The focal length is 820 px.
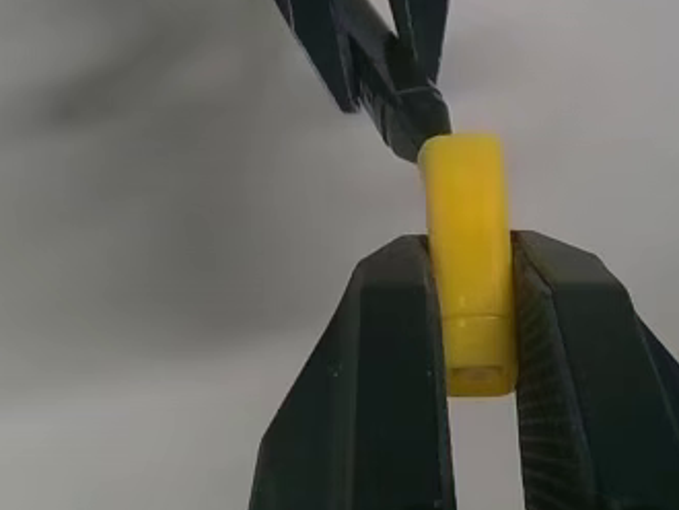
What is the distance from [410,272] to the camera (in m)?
0.085

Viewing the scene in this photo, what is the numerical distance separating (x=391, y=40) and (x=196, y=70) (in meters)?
0.083

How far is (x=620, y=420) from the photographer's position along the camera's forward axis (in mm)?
65

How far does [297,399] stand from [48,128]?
0.159m

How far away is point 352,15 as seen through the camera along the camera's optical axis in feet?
0.445

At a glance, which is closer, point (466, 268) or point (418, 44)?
point (466, 268)

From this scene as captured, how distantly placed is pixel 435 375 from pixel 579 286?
19mm

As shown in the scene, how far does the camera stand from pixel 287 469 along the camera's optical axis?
0.067 meters

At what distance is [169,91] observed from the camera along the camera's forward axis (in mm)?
203

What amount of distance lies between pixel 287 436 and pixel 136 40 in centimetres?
16.0

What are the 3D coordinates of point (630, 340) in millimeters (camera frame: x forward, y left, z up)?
(72, -26, -8)

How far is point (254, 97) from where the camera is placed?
19.8 centimetres

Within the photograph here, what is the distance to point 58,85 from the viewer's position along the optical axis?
0.210 m

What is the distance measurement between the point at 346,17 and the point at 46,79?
10.9cm

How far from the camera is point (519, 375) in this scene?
0.293 feet

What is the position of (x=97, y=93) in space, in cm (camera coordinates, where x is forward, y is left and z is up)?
(20.7, 6.1, 4.1)

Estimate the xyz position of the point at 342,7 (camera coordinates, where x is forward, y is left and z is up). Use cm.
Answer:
(13.3, -0.1, 4.1)

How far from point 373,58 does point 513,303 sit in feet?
0.185

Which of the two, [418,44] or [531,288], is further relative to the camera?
[418,44]

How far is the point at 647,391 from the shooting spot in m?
0.067
